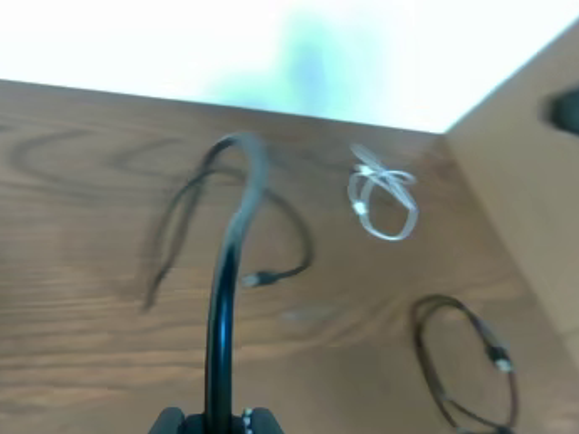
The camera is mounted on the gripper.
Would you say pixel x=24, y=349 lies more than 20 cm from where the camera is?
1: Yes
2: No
1
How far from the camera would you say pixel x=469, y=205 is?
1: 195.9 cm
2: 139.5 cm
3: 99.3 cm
3
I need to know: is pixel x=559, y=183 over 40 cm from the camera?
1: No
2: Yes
2
